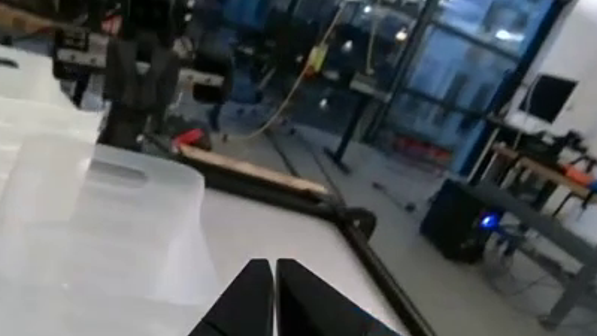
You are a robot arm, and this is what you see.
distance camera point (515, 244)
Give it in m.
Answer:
3.62
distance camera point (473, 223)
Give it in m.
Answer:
3.48
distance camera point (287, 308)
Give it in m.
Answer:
0.09
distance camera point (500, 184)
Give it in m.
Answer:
3.83
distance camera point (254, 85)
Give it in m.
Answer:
4.39
